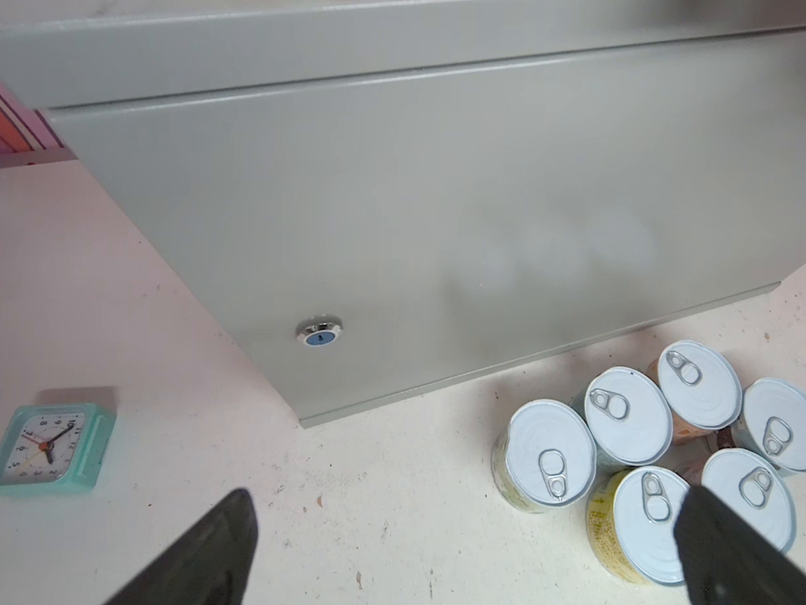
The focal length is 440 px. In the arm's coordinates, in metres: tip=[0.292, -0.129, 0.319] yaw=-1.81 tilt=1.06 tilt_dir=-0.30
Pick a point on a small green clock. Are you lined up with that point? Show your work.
Small green clock: pixel (49, 448)
Spot straight below the gripper: (414, 567)
Error right in the picture ≈ -0.287 m
Error up in the picture ≈ 0.072 m
Picture right, in the arm's axes = (cos(yaw), sin(yaw)) = (cos(-1.81), sin(-1.81)) = (-0.237, -0.972)
Picture up, in the arm's axes = (-sin(yaw), cos(yaw)) = (0.972, -0.237)
Move = error right × picture right + error up × picture up = -0.287 × (-0.237, -0.972) + 0.072 × (0.972, -0.237) = (0.138, 0.262) m
Target = tip + move = (0.292, -0.129) + (0.138, 0.262) = (0.430, 0.133) m
Distance to move = √(0.138² + 0.262²) = 0.296 m
Lined up (within 0.02 m)? 0.296 ≥ 0.02, so no
